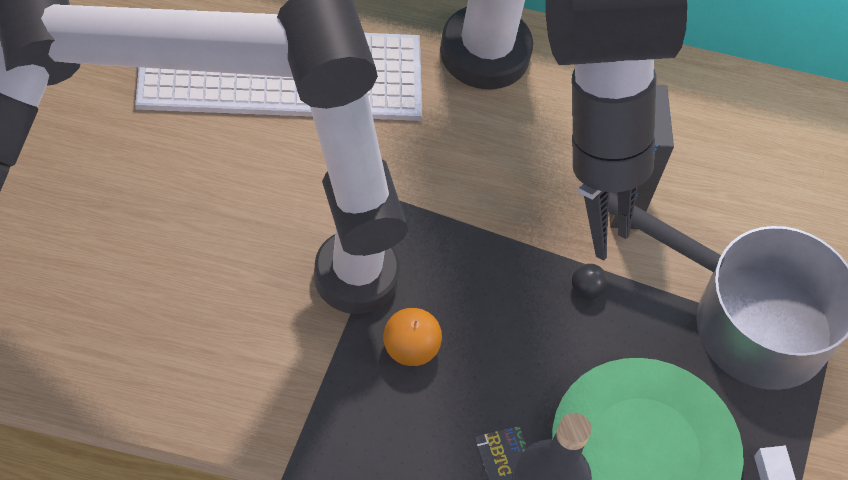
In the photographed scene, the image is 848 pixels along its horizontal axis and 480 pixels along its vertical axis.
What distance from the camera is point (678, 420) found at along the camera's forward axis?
1750 millimetres

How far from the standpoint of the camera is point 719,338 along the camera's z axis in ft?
5.780

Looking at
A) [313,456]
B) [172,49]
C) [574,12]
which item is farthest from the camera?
[313,456]

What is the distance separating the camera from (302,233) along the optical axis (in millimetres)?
1832

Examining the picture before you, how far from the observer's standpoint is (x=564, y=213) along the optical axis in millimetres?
1885

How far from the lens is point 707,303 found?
1777 mm

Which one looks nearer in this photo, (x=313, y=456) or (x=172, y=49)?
(x=172, y=49)

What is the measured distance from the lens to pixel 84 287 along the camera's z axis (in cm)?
176.5

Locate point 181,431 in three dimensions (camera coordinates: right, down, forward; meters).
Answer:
(-0.269, 0.212, 1.685)

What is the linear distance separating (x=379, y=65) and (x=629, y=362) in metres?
0.505

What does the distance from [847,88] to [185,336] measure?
94.1cm

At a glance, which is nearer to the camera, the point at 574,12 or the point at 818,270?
the point at 574,12

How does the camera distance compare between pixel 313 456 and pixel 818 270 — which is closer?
pixel 313 456

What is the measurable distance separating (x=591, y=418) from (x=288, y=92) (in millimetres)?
561

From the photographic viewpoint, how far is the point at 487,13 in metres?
1.879

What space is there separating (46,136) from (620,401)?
76.5 centimetres

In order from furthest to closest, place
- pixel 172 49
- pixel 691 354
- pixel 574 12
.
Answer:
pixel 691 354, pixel 172 49, pixel 574 12

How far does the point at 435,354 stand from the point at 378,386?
7.5 centimetres

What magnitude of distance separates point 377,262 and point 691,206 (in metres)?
0.432

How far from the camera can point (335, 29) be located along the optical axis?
1369 millimetres

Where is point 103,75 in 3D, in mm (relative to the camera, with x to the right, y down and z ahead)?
(-405, -208, 1921)

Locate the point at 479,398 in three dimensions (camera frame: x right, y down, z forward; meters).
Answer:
(0.064, 0.182, 1.743)

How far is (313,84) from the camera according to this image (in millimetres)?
1375
